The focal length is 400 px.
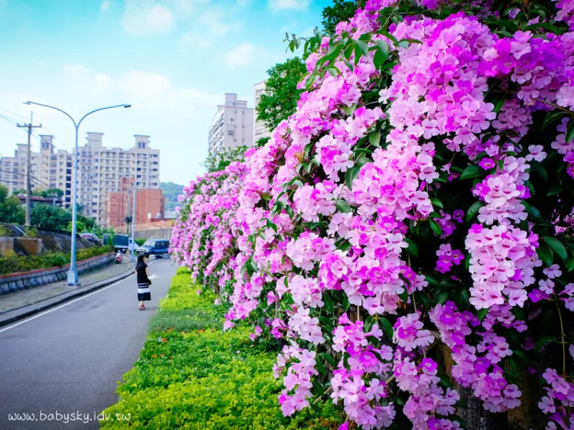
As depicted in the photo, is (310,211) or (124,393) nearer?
(310,211)

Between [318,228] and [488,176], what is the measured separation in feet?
3.33

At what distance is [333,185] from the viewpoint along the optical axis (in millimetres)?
2182

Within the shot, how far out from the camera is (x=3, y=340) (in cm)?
789

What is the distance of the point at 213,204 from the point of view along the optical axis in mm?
8352

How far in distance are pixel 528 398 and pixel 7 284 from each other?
1552 centimetres

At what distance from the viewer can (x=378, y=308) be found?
1.79 metres

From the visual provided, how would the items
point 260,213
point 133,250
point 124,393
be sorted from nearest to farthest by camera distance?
1. point 260,213
2. point 124,393
3. point 133,250

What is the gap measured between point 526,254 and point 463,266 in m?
0.44

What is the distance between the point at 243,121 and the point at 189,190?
6433 cm

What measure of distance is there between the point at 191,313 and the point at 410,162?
7.52m

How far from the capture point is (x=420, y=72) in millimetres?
1831

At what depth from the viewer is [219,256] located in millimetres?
7645

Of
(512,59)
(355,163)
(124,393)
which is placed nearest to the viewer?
(512,59)

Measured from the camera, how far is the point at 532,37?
70.4 inches

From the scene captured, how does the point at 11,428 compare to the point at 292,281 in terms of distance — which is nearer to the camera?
the point at 292,281

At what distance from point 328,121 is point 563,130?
1.20m

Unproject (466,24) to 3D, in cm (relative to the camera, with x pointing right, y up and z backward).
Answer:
(81, 87, -182)

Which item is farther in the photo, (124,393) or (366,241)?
(124,393)

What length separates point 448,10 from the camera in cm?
232

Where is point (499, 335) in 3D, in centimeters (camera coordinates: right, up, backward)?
(106, -60, -201)

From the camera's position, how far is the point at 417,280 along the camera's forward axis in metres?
1.88

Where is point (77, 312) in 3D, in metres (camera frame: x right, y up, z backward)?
(-5.95, -2.77, -11.35)
